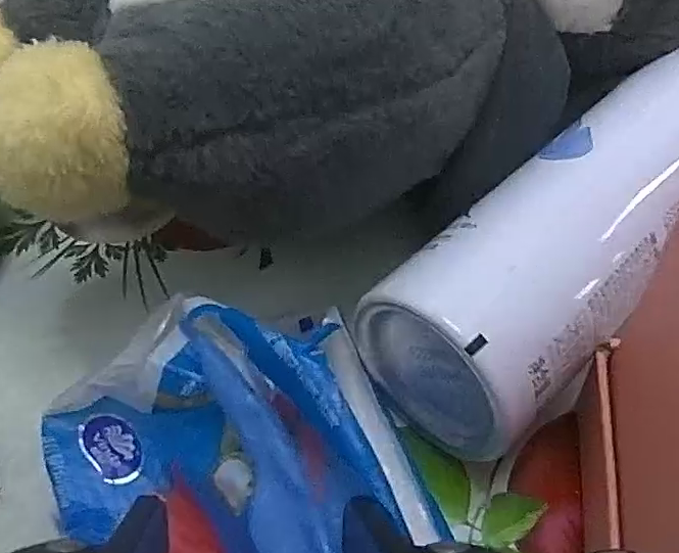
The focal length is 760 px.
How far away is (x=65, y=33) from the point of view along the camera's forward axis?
0.778ft

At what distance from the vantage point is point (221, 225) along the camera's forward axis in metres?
0.209

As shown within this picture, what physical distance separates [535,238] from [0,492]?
0.588 ft

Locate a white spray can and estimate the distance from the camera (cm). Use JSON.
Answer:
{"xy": [548, 273], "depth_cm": 20.2}

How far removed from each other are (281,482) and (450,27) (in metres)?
0.139

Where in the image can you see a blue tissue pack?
(242, 458)

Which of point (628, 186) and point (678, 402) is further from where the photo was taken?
point (628, 186)

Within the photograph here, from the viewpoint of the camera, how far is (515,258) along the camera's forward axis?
20.4cm

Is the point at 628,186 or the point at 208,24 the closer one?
the point at 208,24

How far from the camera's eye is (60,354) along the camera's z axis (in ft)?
0.810

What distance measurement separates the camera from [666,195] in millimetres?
229

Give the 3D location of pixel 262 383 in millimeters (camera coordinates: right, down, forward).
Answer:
(-18, 25, 177)

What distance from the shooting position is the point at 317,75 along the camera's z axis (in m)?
0.191

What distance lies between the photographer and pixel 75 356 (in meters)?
0.246

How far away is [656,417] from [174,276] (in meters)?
0.170

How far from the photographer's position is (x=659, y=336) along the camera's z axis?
0.576 feet

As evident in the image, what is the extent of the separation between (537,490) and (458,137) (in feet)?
0.364

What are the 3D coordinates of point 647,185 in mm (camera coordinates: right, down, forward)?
(99, -30, 228)

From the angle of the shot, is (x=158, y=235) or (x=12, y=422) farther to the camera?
(x=158, y=235)
